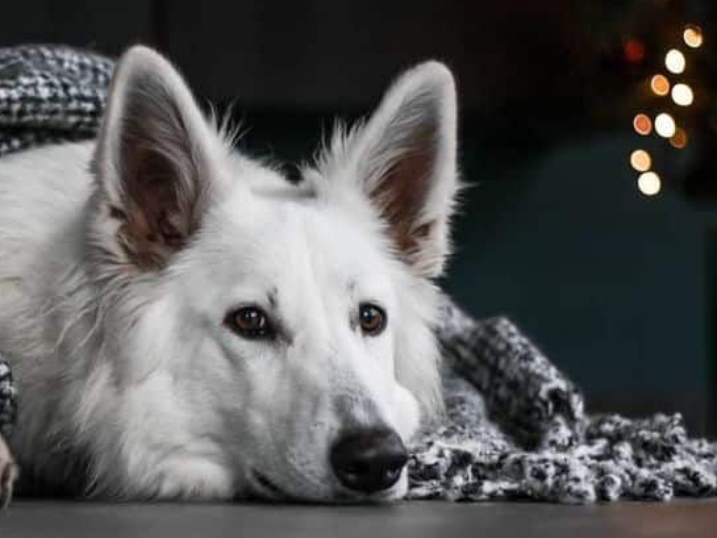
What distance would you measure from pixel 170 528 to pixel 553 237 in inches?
139

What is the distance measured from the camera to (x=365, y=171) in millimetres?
1952

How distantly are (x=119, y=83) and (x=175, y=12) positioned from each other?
7.27 feet

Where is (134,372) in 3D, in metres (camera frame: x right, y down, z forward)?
(-0.25, 0.11, 1.78)

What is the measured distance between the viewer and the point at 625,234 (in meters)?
4.95

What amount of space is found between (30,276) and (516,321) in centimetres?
307

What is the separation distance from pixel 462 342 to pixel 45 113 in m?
0.67

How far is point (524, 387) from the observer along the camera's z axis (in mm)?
2172

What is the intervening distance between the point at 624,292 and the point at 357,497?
3.39m

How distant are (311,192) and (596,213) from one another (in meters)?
3.06

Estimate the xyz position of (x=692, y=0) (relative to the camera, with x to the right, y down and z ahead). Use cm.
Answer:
(71, -58, 356)

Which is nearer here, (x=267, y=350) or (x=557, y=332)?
(x=267, y=350)

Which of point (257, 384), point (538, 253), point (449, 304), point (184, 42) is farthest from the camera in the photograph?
point (538, 253)

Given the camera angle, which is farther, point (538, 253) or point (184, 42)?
point (538, 253)

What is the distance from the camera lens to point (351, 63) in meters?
4.04

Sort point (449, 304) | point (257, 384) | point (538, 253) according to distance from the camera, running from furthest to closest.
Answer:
point (538, 253)
point (449, 304)
point (257, 384)

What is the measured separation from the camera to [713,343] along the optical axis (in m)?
3.59

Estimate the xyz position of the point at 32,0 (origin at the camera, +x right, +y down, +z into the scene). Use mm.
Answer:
(-773, -638, 3816)

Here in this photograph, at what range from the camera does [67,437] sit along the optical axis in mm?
1816

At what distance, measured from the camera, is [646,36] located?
3.74 m

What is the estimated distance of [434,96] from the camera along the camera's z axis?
6.36ft

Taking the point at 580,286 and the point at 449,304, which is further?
the point at 580,286

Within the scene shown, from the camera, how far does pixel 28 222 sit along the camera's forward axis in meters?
1.92
